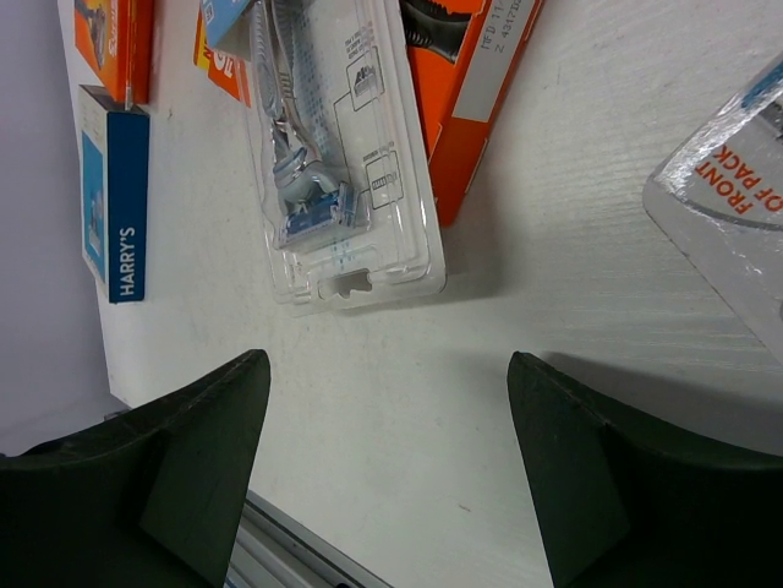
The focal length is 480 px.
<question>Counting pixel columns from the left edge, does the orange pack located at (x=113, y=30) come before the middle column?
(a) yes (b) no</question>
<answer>(a)</answer>
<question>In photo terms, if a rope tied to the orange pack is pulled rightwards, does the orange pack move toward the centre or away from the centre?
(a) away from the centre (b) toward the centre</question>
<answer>(b)</answer>
